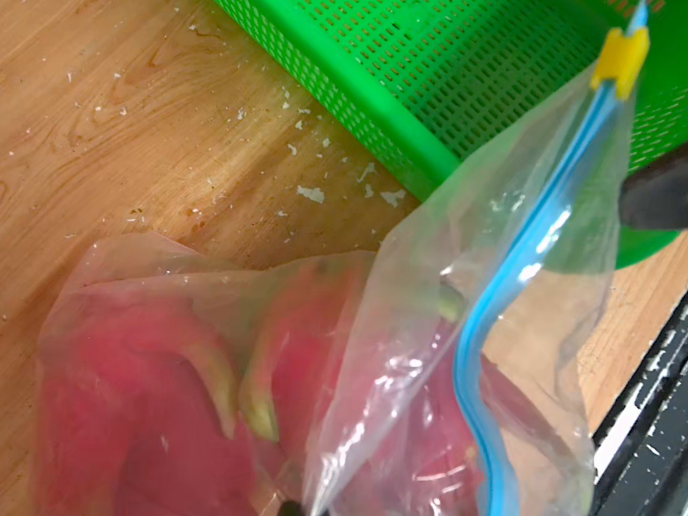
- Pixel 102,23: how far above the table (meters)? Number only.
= 0.000
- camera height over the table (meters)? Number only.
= 0.273
